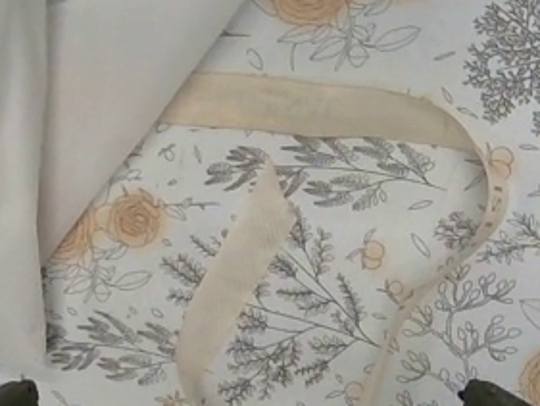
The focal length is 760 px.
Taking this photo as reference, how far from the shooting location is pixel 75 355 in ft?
1.289

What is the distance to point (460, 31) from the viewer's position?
1.123ft

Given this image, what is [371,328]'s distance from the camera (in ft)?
1.177

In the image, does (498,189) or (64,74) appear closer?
(498,189)

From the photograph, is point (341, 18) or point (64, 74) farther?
point (64, 74)

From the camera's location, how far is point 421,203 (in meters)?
0.350

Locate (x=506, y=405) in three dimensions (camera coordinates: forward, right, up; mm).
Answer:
(123, 39, -34)

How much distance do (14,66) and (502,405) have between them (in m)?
0.284

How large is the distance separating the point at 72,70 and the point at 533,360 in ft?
0.857

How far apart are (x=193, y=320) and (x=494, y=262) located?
14.8 cm

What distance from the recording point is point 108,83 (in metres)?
0.377

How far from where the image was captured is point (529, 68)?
0.337m

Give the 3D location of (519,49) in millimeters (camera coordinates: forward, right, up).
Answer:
(338, 108, 65)

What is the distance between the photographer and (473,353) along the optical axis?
0.349 meters

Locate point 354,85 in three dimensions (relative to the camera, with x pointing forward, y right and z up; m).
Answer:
(0.353, 0.038, 0.052)

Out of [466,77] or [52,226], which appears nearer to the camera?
[466,77]

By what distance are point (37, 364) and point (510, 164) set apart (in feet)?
0.847

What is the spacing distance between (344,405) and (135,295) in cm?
11.9

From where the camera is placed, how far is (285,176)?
1.190 ft

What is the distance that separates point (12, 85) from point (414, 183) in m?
0.187

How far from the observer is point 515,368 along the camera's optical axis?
1.135ft
